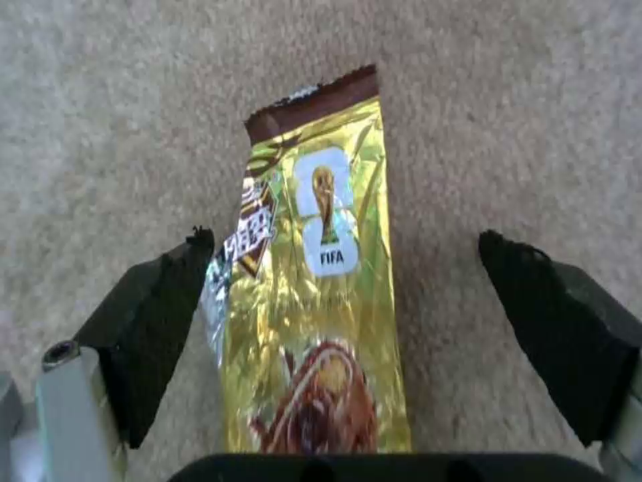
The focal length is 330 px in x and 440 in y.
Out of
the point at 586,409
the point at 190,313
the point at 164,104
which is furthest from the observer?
the point at 164,104

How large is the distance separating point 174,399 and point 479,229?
118 millimetres

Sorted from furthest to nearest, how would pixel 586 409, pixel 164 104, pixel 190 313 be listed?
pixel 164 104 → pixel 190 313 → pixel 586 409

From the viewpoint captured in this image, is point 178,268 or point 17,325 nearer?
point 178,268

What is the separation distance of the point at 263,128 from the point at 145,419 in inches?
3.09

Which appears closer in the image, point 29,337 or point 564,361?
point 564,361

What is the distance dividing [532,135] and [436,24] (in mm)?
44

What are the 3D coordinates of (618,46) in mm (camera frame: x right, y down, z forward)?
(99, -49, 109)

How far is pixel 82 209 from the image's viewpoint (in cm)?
12.4

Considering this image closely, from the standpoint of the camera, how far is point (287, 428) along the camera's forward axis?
0.101 metres

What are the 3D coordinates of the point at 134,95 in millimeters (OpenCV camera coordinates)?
(-72, -42, 123)

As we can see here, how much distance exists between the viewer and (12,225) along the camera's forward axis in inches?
4.95

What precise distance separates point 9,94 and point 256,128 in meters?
0.101

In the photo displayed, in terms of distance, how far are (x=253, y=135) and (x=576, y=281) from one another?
10.6 cm

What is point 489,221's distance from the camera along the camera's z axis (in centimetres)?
11.1

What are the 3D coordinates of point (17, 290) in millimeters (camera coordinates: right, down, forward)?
(-119, 14, 125)

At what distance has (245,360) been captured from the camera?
10.7 cm

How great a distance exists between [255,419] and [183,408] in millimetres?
33

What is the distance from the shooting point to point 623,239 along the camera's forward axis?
106mm

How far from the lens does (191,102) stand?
121mm

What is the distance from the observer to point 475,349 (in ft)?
0.360

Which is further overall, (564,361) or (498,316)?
(498,316)

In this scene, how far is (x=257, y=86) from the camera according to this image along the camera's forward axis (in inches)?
4.71
